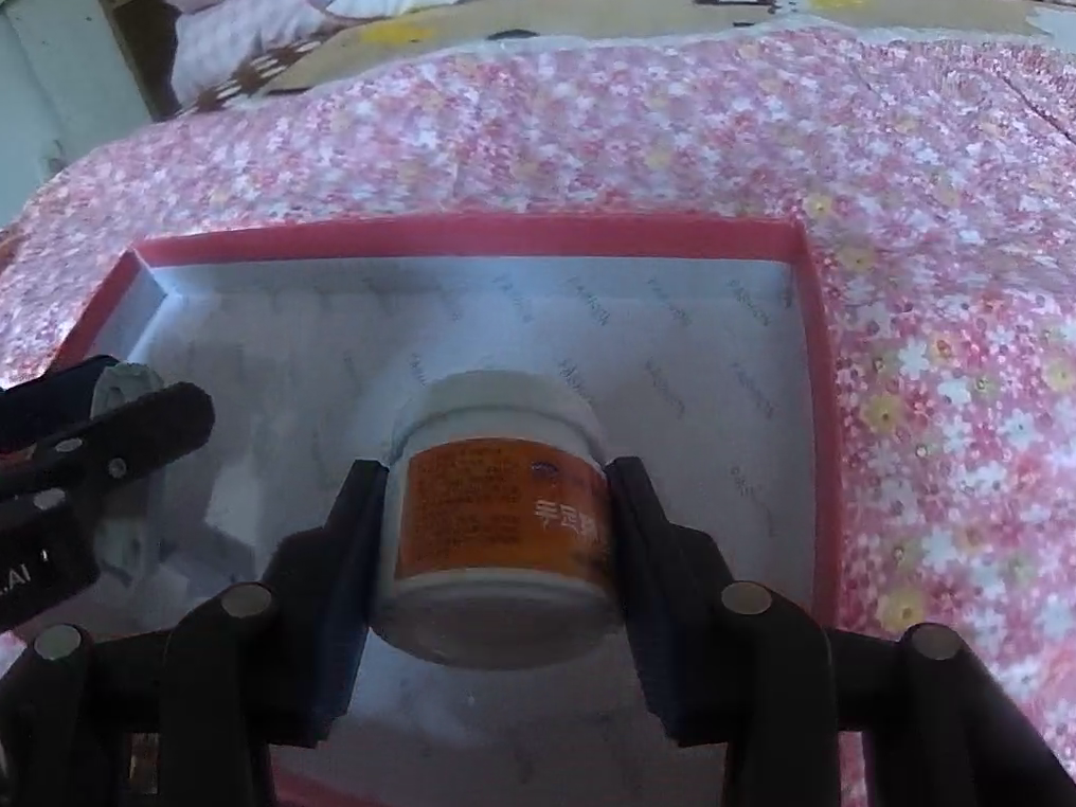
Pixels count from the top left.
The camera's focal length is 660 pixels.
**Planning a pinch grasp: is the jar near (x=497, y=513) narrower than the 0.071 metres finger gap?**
Yes

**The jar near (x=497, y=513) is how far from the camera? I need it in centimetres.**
9.3

